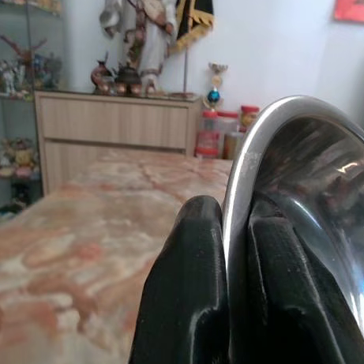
In camera coordinates, the steel bowl located at (324, 225) has a depth of 7 inches.
Between pixel (72, 219) and pixel (137, 30), the one closer to the camera is pixel (72, 219).
The depth of pixel (36, 308) is 13 inches.
Looking through the camera, pixel (210, 184) is about 31 inches away.
Between pixel (70, 151) and pixel (235, 239), the one that lies farther from the camera is pixel (70, 151).
Along the camera's viewing axis, pixel (244, 218) is 3 inches out.
Measured point to point, pixel (244, 218) and the steel bowl located at (324, 225) are 4 inches apart.
